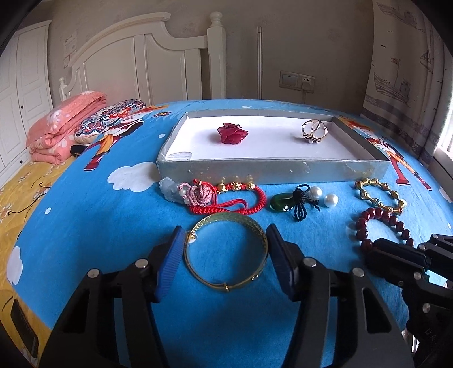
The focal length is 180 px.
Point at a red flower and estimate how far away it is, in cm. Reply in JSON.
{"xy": [232, 134], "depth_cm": 23.1}
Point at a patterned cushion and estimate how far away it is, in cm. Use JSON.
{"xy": [99, 122], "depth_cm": 53.0}
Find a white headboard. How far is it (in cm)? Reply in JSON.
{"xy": [132, 59], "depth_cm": 70.7}
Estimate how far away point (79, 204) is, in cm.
15.5
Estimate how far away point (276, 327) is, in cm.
7.5
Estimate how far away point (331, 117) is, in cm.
28.9
